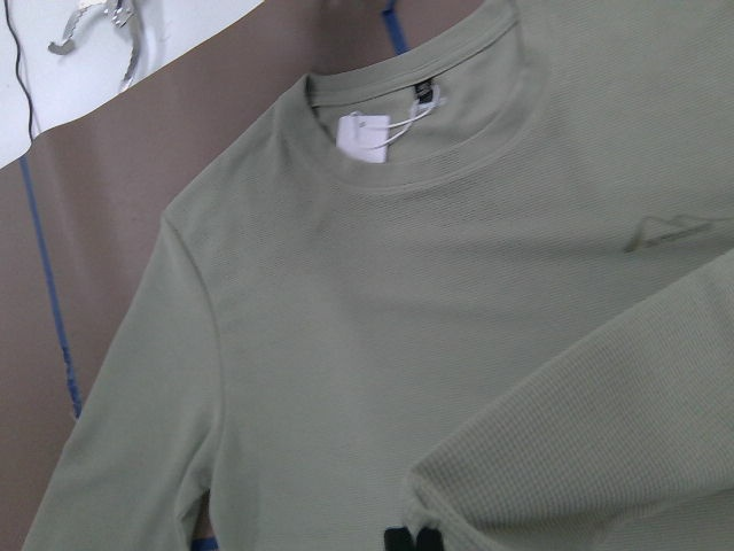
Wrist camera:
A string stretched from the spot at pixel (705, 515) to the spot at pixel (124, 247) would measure eighteen inches.
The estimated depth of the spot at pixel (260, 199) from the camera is seventeen inches.
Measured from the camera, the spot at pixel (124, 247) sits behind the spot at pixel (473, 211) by five inches.
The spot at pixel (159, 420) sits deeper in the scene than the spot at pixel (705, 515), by seven inches.
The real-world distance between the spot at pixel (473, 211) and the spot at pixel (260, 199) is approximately seven inches.
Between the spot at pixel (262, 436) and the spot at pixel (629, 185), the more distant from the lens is the spot at pixel (262, 436).
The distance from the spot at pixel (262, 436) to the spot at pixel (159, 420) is four inches.
